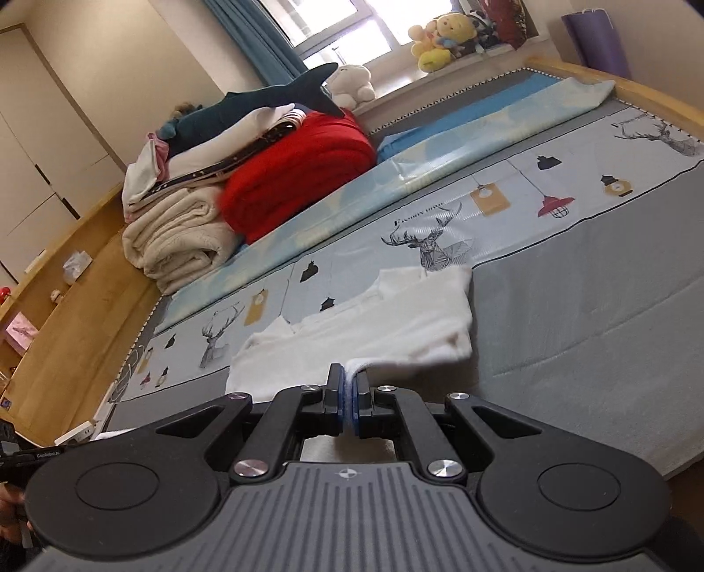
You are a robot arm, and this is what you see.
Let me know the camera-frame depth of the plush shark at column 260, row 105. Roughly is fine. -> 107 cm.
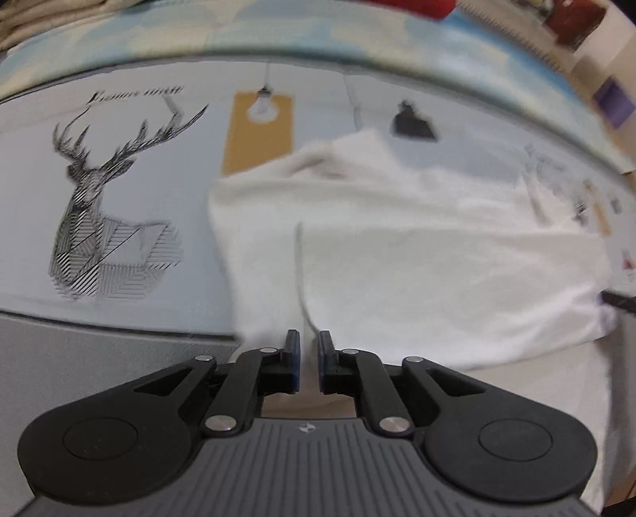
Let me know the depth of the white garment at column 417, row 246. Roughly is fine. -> 22 cm.
